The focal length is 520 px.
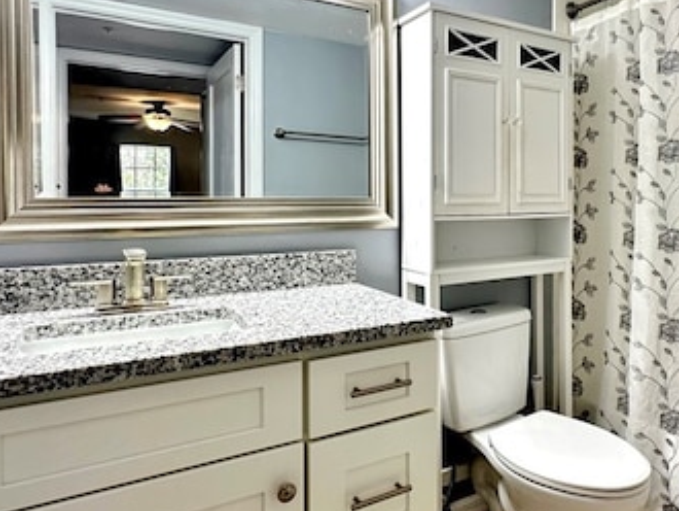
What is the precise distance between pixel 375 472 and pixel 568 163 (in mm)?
1193

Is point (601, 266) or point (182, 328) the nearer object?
point (182, 328)

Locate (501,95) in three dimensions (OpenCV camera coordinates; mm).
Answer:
(530, -521, 1562)

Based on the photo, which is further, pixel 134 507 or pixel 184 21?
pixel 184 21

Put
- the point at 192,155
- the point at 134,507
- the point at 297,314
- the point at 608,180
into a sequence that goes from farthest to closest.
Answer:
the point at 608,180
the point at 192,155
the point at 297,314
the point at 134,507

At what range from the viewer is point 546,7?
1.82 metres

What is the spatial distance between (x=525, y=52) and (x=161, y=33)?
108 centimetres

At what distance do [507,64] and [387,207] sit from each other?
607mm

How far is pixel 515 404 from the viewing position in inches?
67.4

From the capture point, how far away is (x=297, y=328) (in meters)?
1.08

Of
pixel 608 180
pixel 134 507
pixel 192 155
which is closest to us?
pixel 134 507

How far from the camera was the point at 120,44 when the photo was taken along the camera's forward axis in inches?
54.8

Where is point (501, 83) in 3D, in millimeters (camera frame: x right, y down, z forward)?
(529, -561, 1556)

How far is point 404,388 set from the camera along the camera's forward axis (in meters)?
1.13

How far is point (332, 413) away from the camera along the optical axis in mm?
1070

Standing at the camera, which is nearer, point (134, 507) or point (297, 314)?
point (134, 507)

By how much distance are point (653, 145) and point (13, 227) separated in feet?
5.82

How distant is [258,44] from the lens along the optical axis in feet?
4.87

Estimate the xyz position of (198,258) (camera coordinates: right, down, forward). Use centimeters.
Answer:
(-34, 0, 147)

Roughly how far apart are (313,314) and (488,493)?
1.06 meters

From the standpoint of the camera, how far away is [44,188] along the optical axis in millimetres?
1354

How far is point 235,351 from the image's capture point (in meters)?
0.97

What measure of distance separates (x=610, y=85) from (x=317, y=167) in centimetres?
111
